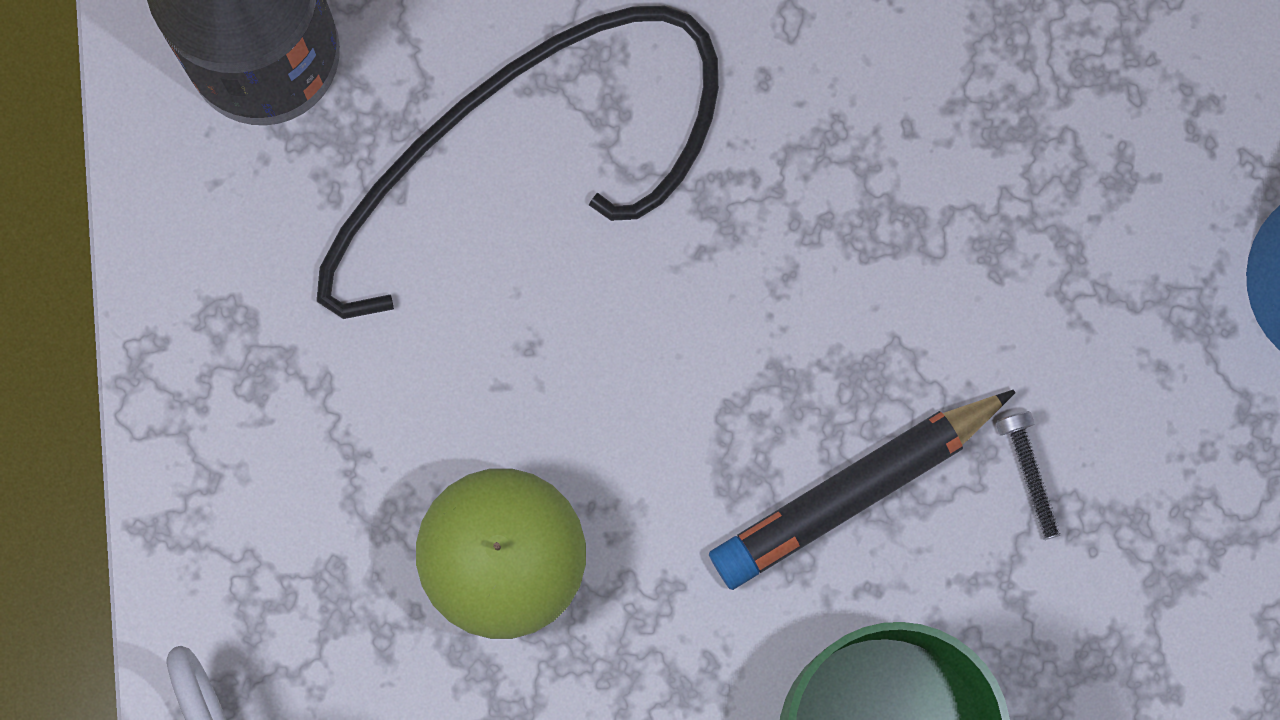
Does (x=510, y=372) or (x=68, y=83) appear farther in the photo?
(x=68, y=83)

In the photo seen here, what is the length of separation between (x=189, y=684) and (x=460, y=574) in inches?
4.46

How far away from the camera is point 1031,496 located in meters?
1.305

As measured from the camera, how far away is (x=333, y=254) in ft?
4.333

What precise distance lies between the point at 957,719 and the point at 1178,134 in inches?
10.33

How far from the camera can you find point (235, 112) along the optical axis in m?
1.315

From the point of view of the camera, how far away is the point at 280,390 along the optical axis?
4.330ft

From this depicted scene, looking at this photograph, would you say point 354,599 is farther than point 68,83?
No

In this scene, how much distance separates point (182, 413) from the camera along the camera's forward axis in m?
1.318

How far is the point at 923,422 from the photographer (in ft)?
4.281

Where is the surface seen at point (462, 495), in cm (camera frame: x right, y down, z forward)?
(-7.0, 5.4, 126.0)

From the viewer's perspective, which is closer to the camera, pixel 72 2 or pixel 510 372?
pixel 510 372

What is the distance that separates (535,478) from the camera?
1.272 metres

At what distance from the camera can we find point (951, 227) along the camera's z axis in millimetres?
1329

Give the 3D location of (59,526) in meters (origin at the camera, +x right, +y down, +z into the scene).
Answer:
(-0.382, 0.110, 2.094)

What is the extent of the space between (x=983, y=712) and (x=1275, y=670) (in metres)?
0.126

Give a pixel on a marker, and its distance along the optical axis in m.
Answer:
(851, 491), 1.296 m

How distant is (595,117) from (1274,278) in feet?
0.945
